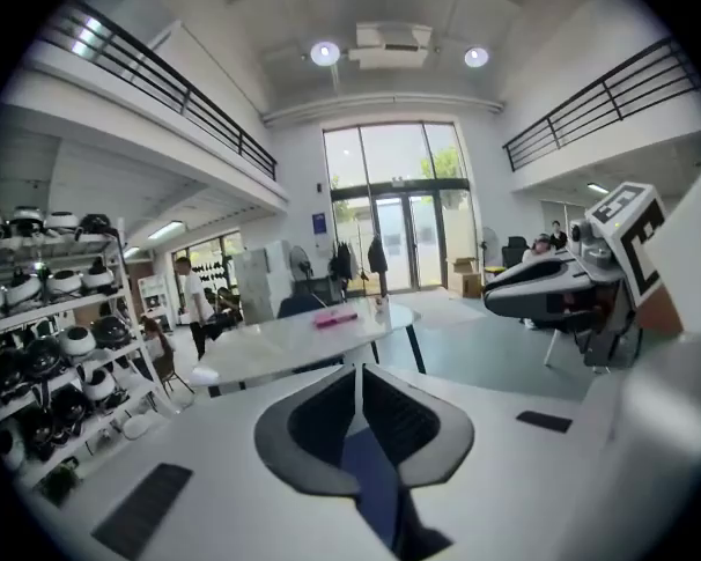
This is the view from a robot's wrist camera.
farther from lens, point [511, 245] or point [221, 329]: point [221, 329]
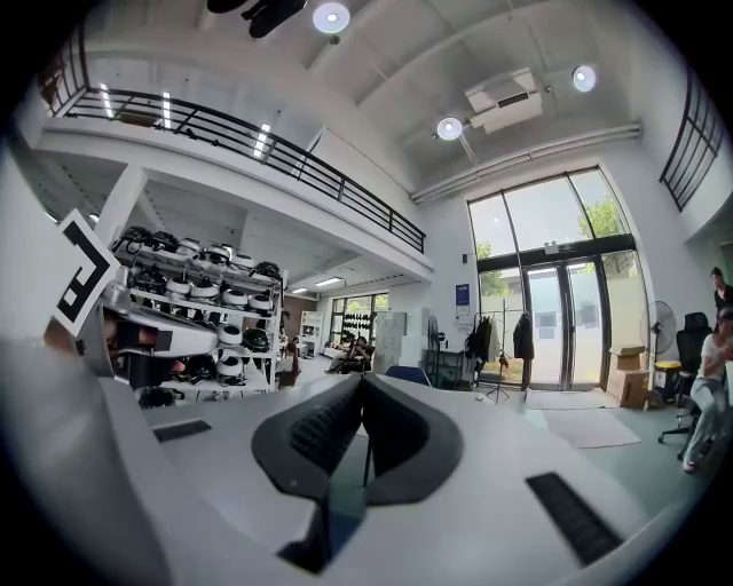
farther from lens, point [226, 234] or point [238, 372]: point [226, 234]
